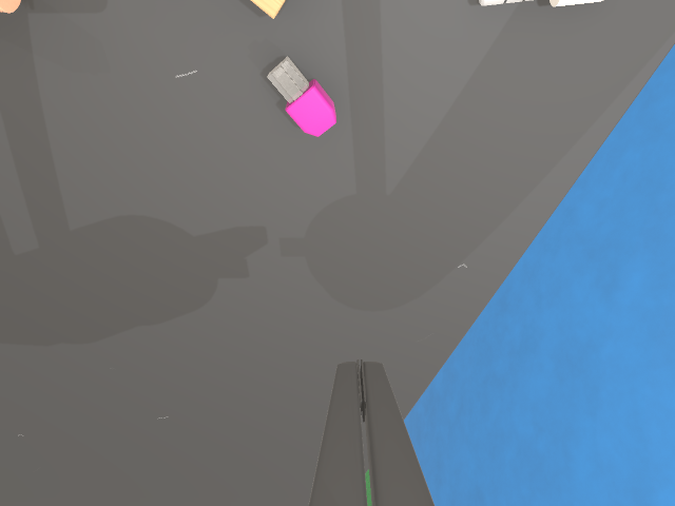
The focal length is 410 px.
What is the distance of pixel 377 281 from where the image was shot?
271 mm

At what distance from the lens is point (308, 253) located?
0.257 metres

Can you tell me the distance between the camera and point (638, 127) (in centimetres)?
58.2

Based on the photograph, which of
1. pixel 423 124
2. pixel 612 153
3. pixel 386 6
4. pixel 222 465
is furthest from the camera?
pixel 612 153

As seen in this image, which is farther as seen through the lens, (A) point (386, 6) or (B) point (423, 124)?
(B) point (423, 124)

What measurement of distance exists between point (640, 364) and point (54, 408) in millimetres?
628

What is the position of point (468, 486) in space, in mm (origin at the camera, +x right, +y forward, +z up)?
(245, 774, -437)

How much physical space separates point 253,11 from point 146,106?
7.0cm

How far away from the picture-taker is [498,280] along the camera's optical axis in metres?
0.271

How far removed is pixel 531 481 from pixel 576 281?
0.310 metres

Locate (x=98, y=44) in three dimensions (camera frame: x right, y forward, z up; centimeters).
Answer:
(-10.6, 18.5, 9.3)

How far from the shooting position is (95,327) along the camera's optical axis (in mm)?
297

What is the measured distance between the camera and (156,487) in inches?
17.92

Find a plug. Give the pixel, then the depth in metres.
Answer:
(304, 98), 0.186 metres

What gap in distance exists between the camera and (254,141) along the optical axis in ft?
0.696

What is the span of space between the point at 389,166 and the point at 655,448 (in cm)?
48.2

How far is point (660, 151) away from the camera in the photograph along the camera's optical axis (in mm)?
539

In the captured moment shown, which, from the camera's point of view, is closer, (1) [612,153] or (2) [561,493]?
(2) [561,493]
